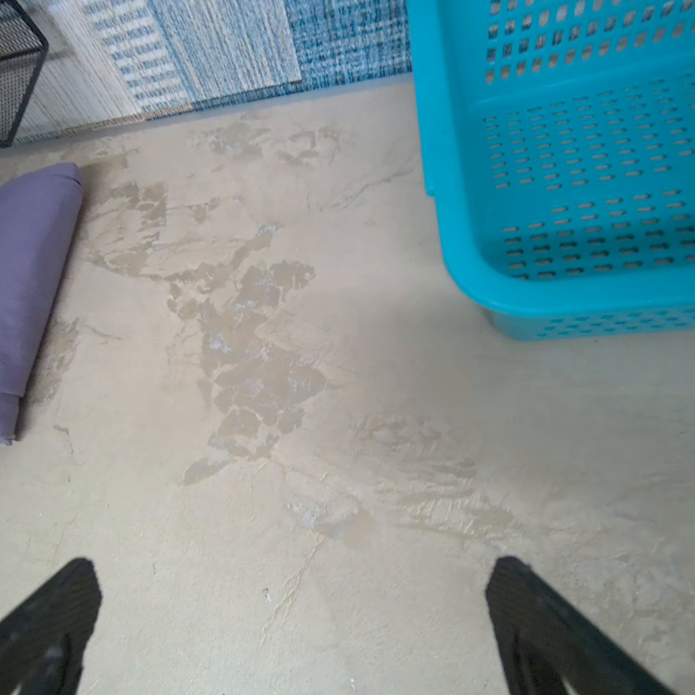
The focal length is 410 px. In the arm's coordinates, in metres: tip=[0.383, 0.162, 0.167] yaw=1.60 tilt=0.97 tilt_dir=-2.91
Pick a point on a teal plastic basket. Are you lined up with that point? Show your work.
Teal plastic basket: pixel (430, 125)
Where the gripper would land if lowered vertically: (372, 585)
Error right in the image: about 0.056 m
Error up in the image: about 0.183 m
Image right, in the arm's axes = (cos(yaw), sin(yaw)) = (cos(1.60), sin(1.60)) = (-0.029, 1.000)
Image up, in the arm's axes = (-sin(yaw), cos(yaw)) = (-1.000, -0.029)
Move = error right * image right + error up * image up = 0.056 * (-0.029, 1.000) + 0.183 * (-1.000, -0.029) = (-0.185, 0.051) m
Target = tip + move = (0.383, 0.162) + (-0.185, 0.051) = (0.198, 0.213) m
Distance to move = sqrt((-0.185)^2 + 0.051^2) = 0.192 m
Lined up (within 0.02 m)? 0.192 >= 0.02, so no
